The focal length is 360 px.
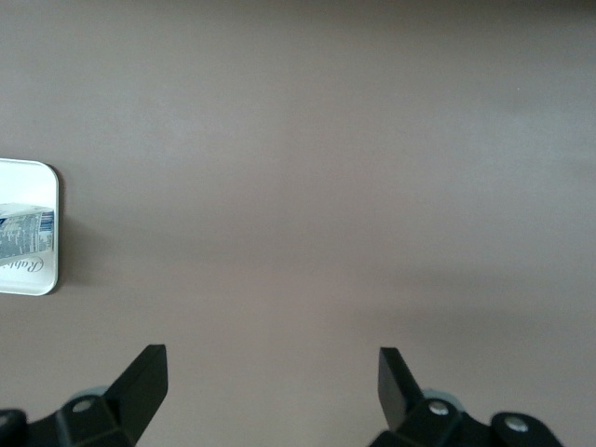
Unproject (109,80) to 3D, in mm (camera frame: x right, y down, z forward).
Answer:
(-299, -226, 559)

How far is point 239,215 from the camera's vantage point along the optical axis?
0.58 metres

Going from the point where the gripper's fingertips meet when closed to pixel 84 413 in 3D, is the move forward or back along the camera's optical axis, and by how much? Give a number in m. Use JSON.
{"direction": "back", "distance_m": 0.062}

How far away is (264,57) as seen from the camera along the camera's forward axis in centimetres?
54.9

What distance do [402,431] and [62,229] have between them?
0.65 meters

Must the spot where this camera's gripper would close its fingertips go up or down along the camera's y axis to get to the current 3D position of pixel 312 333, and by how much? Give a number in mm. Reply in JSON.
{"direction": "down", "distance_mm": 121}

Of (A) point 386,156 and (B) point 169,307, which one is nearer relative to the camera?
(A) point 386,156

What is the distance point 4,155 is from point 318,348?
1.968ft

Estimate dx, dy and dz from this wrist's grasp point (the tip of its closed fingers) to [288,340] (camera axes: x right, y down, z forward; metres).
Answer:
(-0.010, 0.133, 0.438)

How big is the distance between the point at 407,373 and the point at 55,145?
0.65m

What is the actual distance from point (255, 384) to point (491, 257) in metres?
0.44

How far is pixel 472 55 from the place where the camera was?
543 mm

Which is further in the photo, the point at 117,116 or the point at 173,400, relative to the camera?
the point at 173,400

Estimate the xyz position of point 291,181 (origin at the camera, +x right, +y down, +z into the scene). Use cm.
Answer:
(-1.5, -6.9, 57.1)

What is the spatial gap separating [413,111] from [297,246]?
0.28 metres

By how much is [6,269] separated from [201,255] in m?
0.32

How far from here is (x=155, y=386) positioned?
0.453 ft

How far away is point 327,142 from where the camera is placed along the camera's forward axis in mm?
563

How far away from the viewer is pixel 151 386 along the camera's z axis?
13.5 centimetres

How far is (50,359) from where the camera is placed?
615mm

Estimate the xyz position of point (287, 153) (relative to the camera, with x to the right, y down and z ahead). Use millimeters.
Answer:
(-21, -113, 566)

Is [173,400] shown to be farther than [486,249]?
Yes

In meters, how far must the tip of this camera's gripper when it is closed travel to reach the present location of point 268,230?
0.42

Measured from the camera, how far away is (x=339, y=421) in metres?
0.62

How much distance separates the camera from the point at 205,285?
1.948ft
